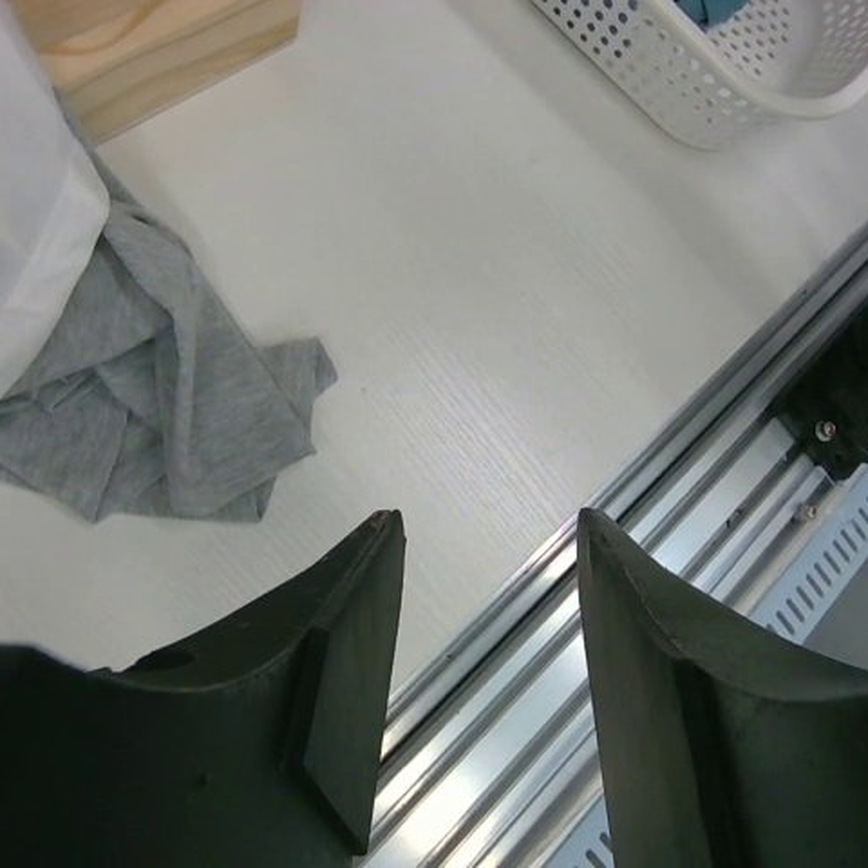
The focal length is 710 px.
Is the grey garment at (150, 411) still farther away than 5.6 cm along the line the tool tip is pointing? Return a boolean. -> True
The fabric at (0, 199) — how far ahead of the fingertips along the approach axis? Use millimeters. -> 143 mm ahead.
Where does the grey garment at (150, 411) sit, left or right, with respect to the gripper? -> Left, no doubt.
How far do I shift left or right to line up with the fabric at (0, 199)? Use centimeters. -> Looks like 17.6 cm left.
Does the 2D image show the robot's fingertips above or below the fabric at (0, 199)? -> The robot's fingertips appear below the fabric at (0, 199) in the 2D image.
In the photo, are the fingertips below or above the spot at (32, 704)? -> In the photo, the fingertips are above the spot at (32, 704).
